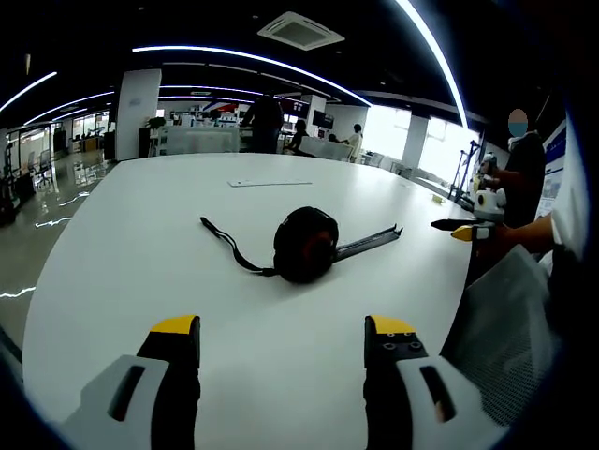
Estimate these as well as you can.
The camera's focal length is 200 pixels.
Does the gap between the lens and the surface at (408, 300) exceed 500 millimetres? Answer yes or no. No.
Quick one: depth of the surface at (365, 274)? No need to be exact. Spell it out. Two hundred eighty-four millimetres.
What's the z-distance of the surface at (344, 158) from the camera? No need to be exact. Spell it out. Two thousand three hundred eighty-two millimetres.
